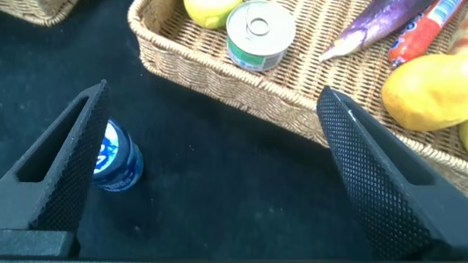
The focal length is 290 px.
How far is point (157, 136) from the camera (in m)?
0.284
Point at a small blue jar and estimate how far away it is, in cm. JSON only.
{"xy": [119, 167], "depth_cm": 20.2}
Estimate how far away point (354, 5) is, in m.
0.337
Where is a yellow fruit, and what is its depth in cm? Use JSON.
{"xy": [429, 87], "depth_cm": 23.1}
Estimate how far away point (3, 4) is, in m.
0.329
